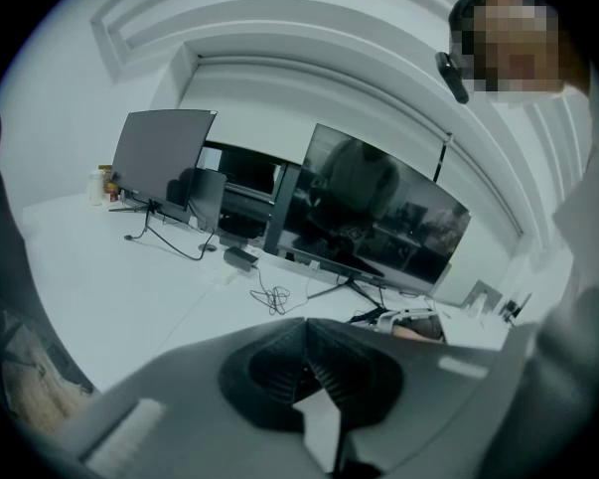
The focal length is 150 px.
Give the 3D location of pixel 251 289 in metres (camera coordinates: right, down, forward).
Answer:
(-0.133, 0.139, 0.392)

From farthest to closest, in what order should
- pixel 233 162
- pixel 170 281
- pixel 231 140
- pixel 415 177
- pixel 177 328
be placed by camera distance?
pixel 233 162, pixel 231 140, pixel 415 177, pixel 170 281, pixel 177 328

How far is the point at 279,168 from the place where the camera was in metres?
0.853

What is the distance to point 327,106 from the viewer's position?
67.7 cm

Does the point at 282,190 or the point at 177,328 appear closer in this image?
the point at 177,328

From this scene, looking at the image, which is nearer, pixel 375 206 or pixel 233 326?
pixel 233 326

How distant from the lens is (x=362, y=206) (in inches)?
15.41

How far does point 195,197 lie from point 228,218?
0.427 meters

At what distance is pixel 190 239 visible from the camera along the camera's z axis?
19.71 inches

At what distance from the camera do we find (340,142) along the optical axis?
344mm

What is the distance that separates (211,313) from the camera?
0.899ft

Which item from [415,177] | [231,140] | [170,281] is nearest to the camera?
[170,281]

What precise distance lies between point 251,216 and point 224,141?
0.494m

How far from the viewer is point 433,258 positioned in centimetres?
42.3

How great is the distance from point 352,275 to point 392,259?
18.2cm

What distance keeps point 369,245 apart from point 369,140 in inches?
26.71

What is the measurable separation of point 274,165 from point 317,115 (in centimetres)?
37.8

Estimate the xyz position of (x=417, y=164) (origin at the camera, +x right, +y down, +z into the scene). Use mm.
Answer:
(728, -472, 726)

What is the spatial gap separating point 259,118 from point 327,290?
951mm

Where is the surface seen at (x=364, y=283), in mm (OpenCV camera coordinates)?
(292, 200, 627)

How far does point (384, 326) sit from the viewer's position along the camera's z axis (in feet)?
0.668

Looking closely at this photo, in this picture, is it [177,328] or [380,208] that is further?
[380,208]

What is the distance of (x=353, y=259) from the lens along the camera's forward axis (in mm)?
443
